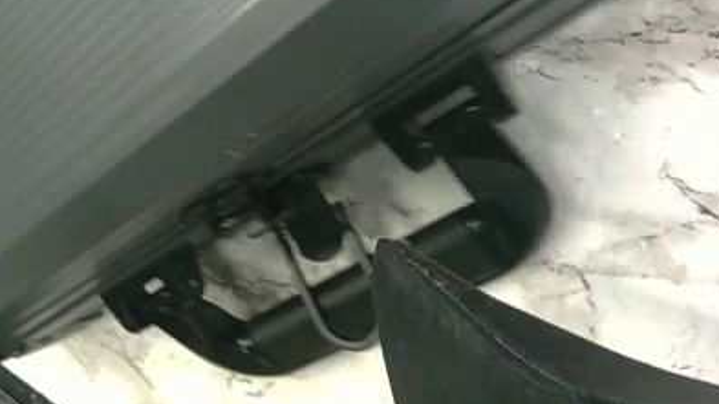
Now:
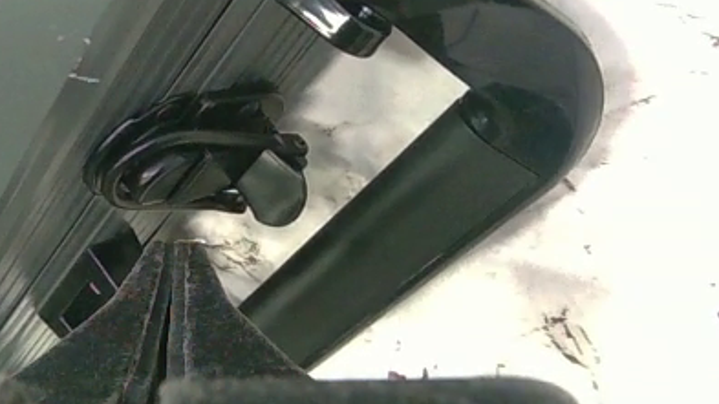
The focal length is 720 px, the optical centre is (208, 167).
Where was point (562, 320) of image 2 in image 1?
hidden
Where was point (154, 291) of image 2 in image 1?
on the gripper
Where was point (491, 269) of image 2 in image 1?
hidden
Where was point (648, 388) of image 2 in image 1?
out of view
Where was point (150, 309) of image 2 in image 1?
on the gripper
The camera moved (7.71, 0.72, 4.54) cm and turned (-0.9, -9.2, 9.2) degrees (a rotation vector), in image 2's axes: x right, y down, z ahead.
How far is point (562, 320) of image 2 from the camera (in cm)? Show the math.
Same point in image 1: hidden, so can't triangulate
Depth ≈ 15.9 cm
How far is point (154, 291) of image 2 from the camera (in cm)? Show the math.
Same point in image 1: it moves with the camera, so can't triangulate
Depth ≈ 11.3 cm
